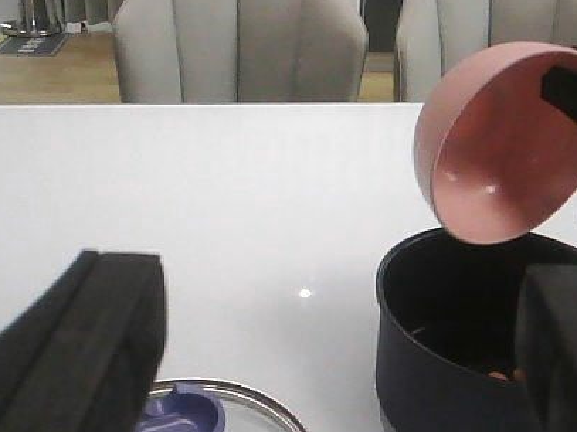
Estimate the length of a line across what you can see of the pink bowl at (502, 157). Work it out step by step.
Physical size ~ 12.4 cm
Opposite edges: (495, 241), (516, 42)
Size in the image = sqrt((516 - 495)**2 + (241 - 42)**2) = 200 px
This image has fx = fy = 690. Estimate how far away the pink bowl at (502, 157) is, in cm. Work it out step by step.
Distance = focal length * physical size / size in the image = 690 * 12.4 / 200 = 42.8 cm
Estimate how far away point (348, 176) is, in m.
0.788
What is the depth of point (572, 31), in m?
1.443
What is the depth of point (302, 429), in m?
0.434
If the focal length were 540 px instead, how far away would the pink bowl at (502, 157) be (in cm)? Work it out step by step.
Distance = focal length * physical size / size in the image = 540 * 12.4 / 200 = 33.5 cm
